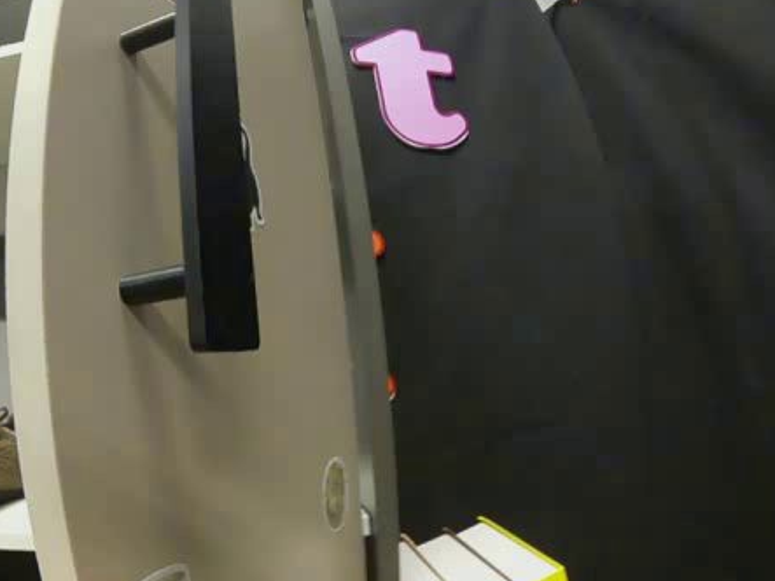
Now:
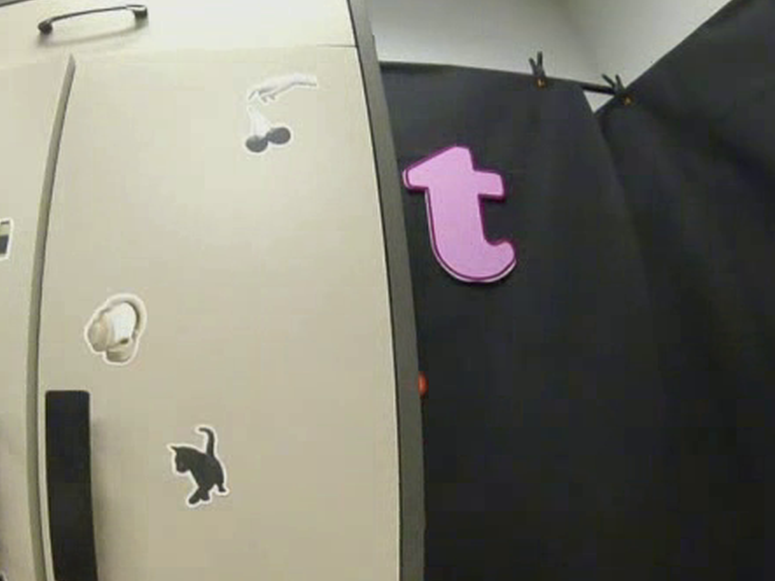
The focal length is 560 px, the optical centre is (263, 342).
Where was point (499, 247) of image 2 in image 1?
[451, 118]
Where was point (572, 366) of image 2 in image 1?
[534, 235]
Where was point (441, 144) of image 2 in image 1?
[388, 28]
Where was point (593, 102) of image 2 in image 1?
[542, 1]
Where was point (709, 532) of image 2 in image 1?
[692, 407]
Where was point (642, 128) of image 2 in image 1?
[590, 22]
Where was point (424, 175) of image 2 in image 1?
[371, 53]
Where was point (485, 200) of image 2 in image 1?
[434, 76]
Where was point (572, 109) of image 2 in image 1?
[520, 5]
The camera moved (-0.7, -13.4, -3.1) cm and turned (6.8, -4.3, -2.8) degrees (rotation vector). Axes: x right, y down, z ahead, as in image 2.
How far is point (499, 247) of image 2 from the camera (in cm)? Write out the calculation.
Match in image 1: (451, 118)
Lens distortion: too large to triangulate
Depth ~ 95.2 cm
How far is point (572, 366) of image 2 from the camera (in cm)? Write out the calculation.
Match in image 1: (534, 235)
Lens distortion: too large to triangulate
Depth ~ 89.7 cm
